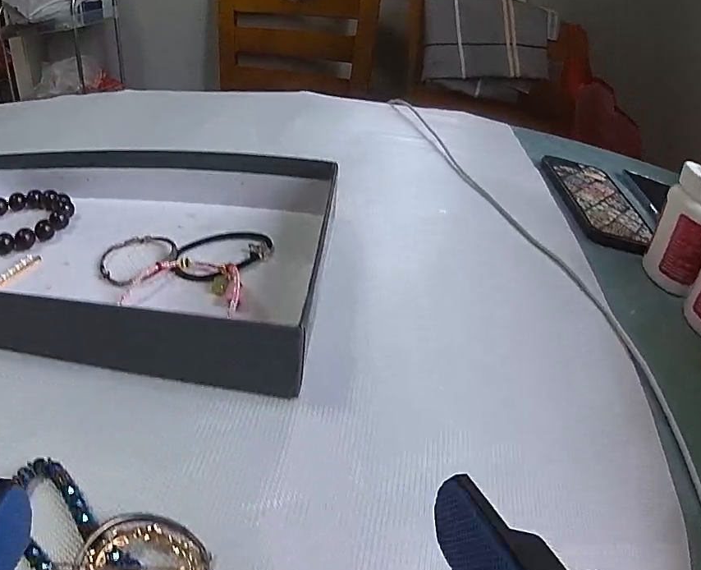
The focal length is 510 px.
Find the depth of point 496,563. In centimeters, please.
8.1 cm.
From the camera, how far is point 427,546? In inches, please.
6.5 in.
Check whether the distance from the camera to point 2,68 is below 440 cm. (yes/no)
Yes.
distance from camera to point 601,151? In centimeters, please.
59.0 cm.
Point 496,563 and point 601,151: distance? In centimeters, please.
63.5 cm.
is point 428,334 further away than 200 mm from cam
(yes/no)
Yes.
